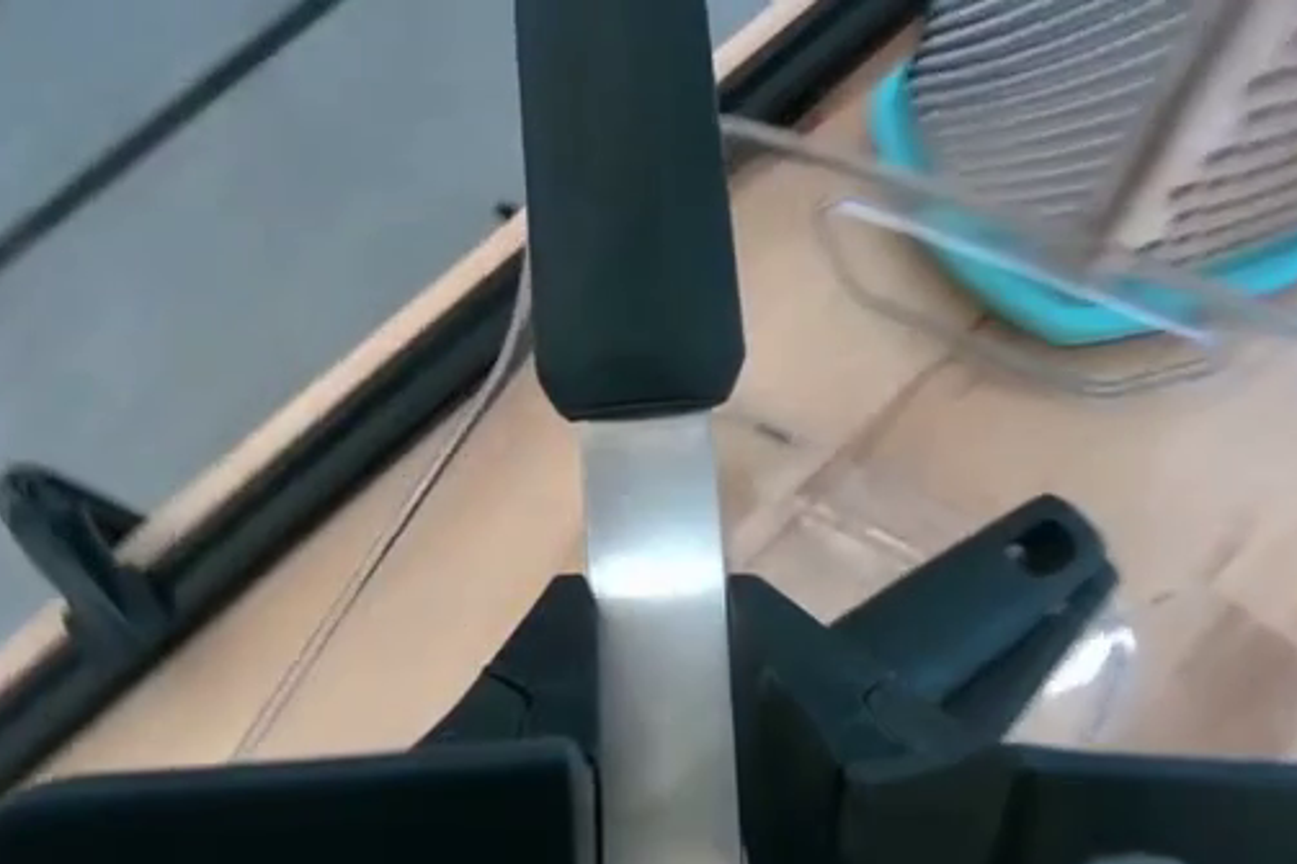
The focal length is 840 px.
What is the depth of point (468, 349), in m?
0.27
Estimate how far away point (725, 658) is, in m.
0.10
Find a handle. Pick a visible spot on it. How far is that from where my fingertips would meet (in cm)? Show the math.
Where the fingertips would meet: at (670, 618), depth: about 11.0 cm
Handle: at (625, 158), depth: about 9.8 cm
Forward = object depth - fingertip depth = 9.8 - 11.0 = -1.2 cm
Right of the fingertips: about -0.6 cm
Down from the fingertips: about -5.6 cm
Distance = sqrt(forward^2 + right^2 + down^2) = sqrt((-1.2)^2 + (-0.6)^2 + (-5.6)^2) = 5.8 cm
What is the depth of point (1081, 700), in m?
0.21
